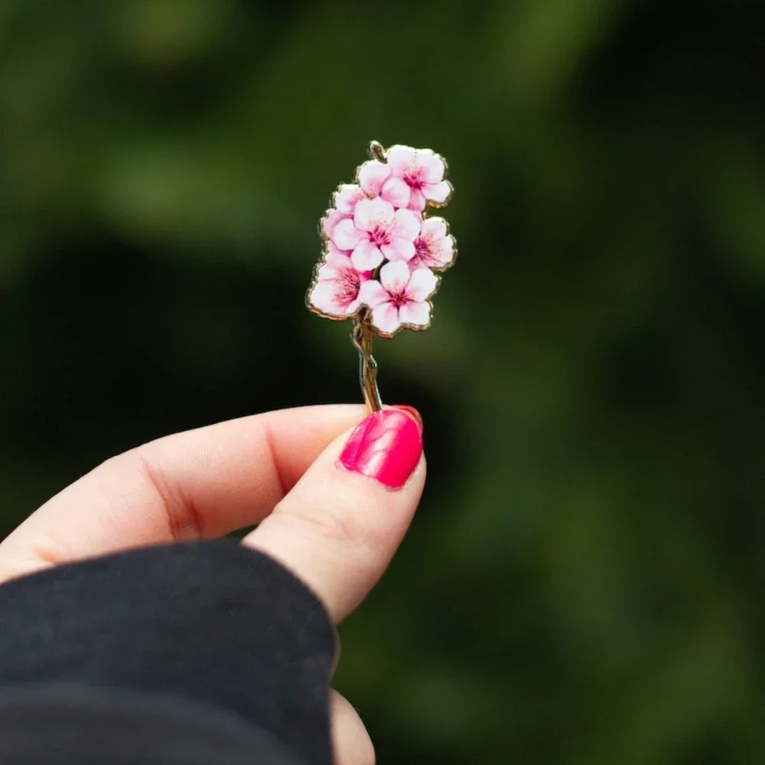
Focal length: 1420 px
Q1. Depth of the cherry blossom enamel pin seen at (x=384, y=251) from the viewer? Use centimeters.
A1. ~20.2 centimeters

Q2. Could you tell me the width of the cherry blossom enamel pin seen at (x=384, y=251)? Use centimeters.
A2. ~1.9 centimeters

